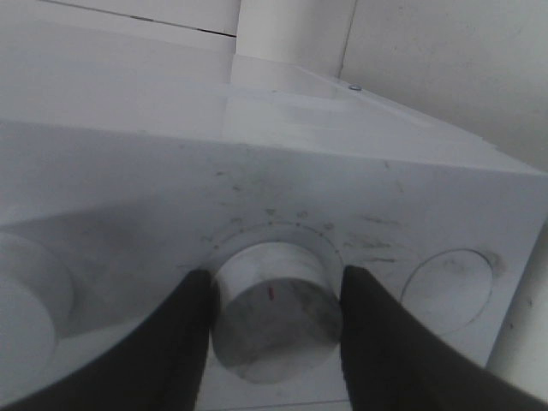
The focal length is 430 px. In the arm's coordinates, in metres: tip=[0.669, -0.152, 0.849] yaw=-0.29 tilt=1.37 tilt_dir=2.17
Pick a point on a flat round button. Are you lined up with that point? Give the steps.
Flat round button: pixel (447, 290)
Spot straight below the gripper: (274, 300)
Error right in the image ≈ -0.010 m (measured parallel to the ground, though from here the point appears right of the landing spot)
Error up in the image ≈ 0.005 m
Image right, in the arm's axes = (cos(yaw), sin(yaw)) = (cos(-0.29), sin(-0.29)) = (0.958, -0.286)
Image up, in the arm's axes = (-sin(yaw), cos(yaw)) = (0.286, 0.958)
Move = error right * image right + error up * image up = -0.010 * (0.958, -0.286) + 0.005 * (0.286, 0.958) = (-0.008, 0.008) m
Goal = tip + move = (0.669, -0.152) + (-0.008, 0.008) = (0.661, -0.144) m
Length of the move = sqrt((-0.008)^2 + 0.008^2) = 0.011 m
Lined up (within 0.02 m)? 0.011 < 0.02, so yes
